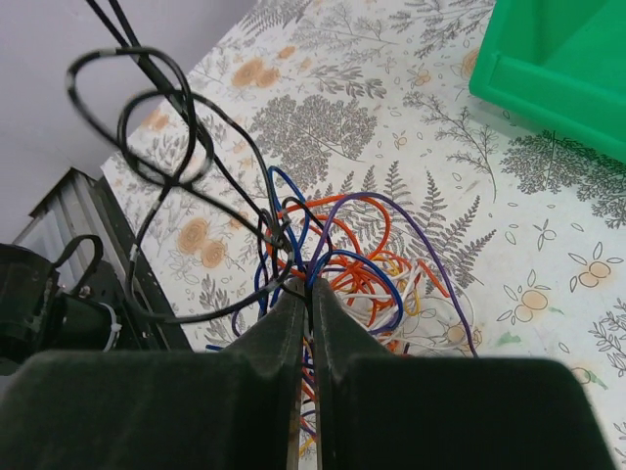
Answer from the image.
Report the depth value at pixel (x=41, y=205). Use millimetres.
574
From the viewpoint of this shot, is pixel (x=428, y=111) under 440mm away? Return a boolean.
true
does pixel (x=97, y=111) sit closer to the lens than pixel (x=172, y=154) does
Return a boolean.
false
